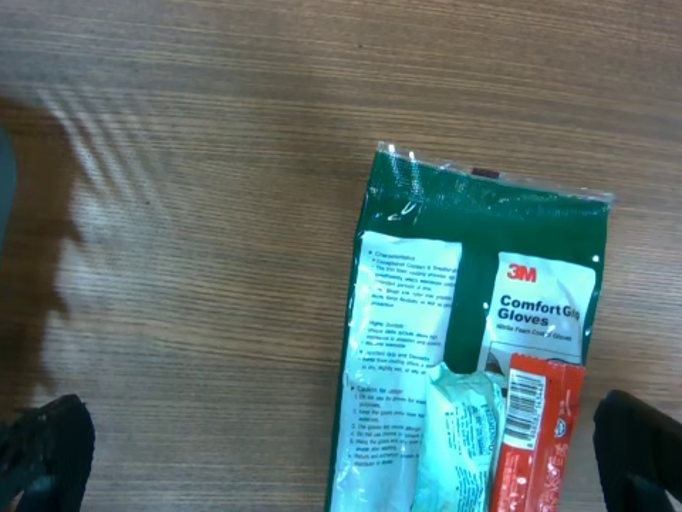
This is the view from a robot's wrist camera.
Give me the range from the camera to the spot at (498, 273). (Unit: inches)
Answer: Around 9.2 inches
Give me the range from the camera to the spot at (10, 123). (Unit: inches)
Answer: Around 9.3 inches
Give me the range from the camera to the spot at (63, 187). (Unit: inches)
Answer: Around 9.3 inches
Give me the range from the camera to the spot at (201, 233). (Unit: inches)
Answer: Around 9.5 inches
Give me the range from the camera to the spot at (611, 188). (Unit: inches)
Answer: Around 10.3 inches
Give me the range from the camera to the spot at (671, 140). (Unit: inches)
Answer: Around 10.5 inches
